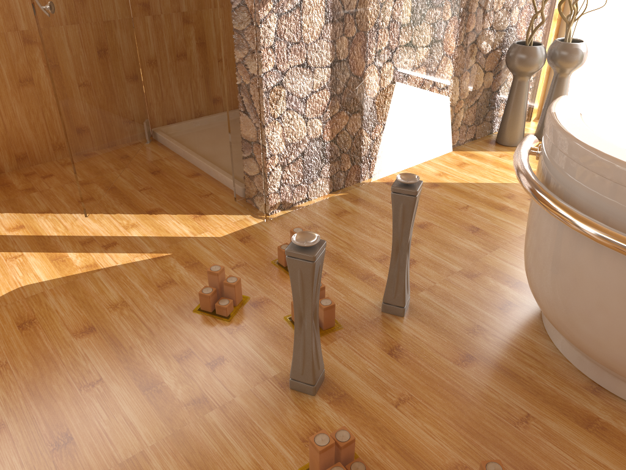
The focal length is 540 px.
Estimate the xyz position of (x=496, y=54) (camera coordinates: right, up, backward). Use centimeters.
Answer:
(97, 96, -287)

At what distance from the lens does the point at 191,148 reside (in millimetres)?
2985

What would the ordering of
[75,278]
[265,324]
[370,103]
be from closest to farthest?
[265,324], [75,278], [370,103]

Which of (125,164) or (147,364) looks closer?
(147,364)

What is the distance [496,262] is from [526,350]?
0.48m

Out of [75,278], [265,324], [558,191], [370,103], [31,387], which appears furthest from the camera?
[370,103]

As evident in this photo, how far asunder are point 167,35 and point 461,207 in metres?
1.86

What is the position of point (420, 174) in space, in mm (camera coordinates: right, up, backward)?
(542, 306, -2725)

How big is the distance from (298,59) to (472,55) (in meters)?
1.12

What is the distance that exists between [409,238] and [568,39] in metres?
1.92

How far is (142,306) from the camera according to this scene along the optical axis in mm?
1824

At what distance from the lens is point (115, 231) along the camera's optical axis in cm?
225

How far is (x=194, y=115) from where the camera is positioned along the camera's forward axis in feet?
10.8

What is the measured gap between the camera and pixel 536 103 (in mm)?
3341

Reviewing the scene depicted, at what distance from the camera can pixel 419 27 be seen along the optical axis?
2.42 meters

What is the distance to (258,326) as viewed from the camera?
1735mm

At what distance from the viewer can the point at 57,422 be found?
4.63 feet

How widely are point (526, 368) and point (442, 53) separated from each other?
5.30 feet

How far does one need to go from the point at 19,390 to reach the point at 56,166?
5.32ft

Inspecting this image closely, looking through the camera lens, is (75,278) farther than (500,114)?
No

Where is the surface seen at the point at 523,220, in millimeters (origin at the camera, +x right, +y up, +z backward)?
(901, 64, -2320)

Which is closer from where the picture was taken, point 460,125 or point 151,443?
point 151,443

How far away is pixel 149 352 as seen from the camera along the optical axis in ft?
5.36
